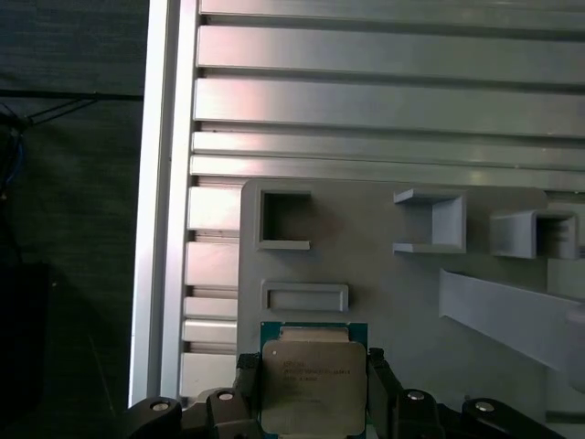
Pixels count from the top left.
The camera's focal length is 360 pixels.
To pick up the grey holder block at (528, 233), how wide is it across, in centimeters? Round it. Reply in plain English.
To grasp the grey holder block at (528, 233), the gripper must open about 3 cm.
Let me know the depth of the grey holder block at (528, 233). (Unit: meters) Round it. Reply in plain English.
From the viewpoint of this photo, the grey holder block at (528, 233) is 0.22 m away.
